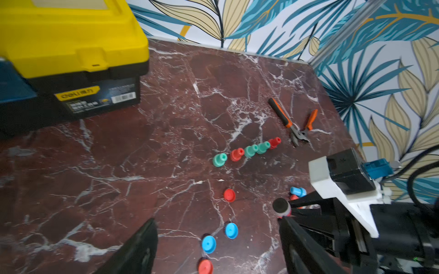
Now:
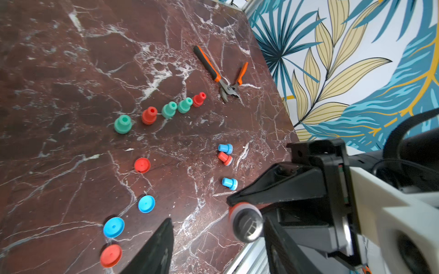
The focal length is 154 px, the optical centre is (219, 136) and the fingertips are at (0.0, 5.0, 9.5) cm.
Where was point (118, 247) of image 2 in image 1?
[210, 264]
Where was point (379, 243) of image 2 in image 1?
out of view
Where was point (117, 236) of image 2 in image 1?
[210, 253]
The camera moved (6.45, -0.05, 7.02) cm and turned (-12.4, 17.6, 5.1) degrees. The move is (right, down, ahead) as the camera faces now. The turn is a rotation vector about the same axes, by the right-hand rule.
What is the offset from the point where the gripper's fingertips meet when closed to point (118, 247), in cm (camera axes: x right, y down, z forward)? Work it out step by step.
In image 1: (210, 264)
Lens distortion: small
Corrected for the turn = (210, 264) rotated by (12.4, -17.6, -5.1) degrees = (174, 223)
Shift in x = 174 − 118 = 56 px
Pixels from centre = 174 − 219 = -45 px
Depth = (focal length × move right − pixels from centre × move ahead) ÷ shift = (154 × 6.45 − (-45) × 7.02) ÷ 56 = (993.3 − (-315.9)) ÷ 56 = 1309.2 ÷ 56 = 23.4 cm
Right of the camera ≈ -15.3 cm
Down from the camera ≈ 15.9 cm
Offset = (right, down, depth) − fingertips = (-15.3, 15.9, 23.4) − (0.0, 5.0, 9.5) = (-15.3, 10.9, 13.9) cm
Between the fingers? no
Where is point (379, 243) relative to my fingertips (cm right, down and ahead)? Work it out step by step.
In image 1: out of view, so can't triangulate
Depth by eye ≈ 8.7 cm
Right of the camera ≈ 9.1 cm
Down from the camera ≈ 5.7 cm
Offset = (right, down, depth) − fingertips = (9.1, 5.7, 8.7) − (0.0, 5.0, 9.5) = (9.1, 0.7, -0.8) cm
Between the fingers? no
